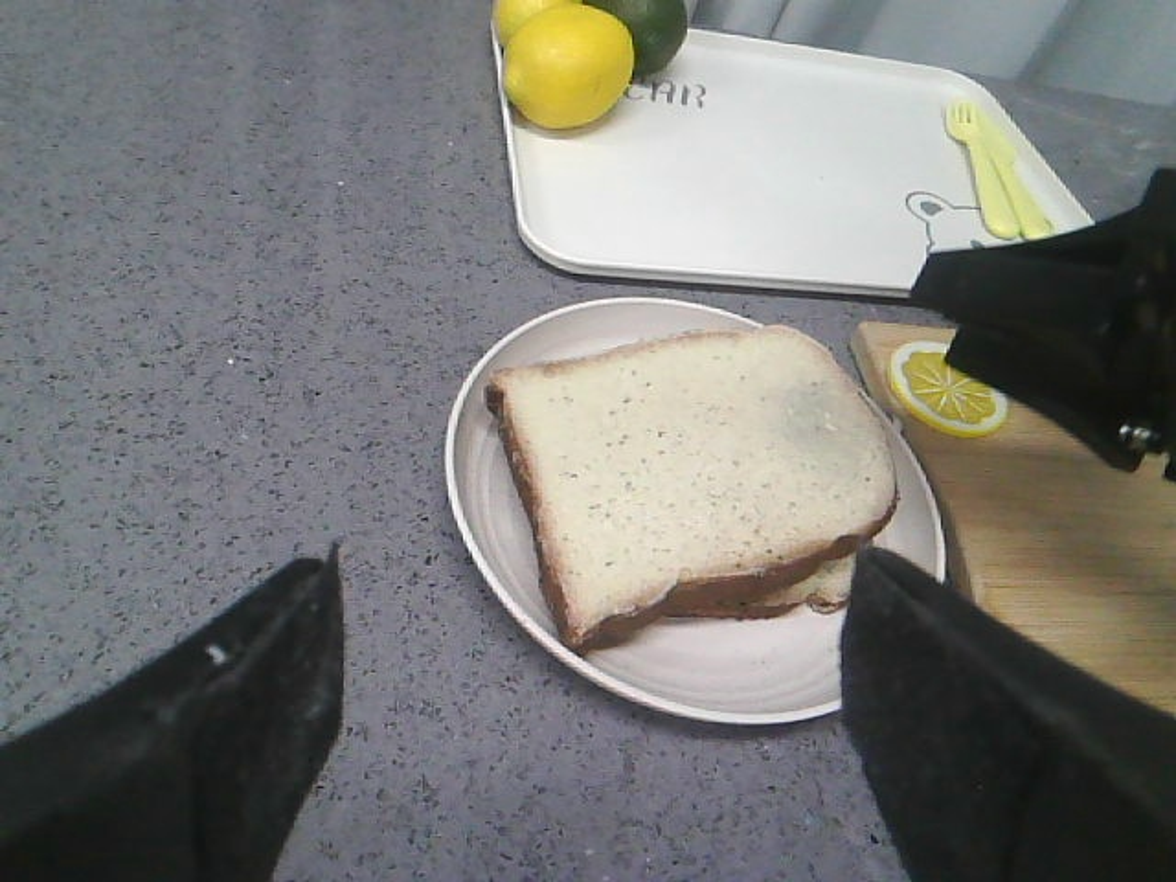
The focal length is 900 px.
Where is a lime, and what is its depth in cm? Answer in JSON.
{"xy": [655, 46], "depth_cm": 56.1}
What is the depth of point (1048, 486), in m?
0.408
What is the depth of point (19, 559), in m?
0.296
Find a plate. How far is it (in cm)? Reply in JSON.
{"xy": [701, 669], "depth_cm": 31.9}
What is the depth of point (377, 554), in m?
0.325
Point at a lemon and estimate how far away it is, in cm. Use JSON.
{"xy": [945, 399], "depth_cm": 42.4}
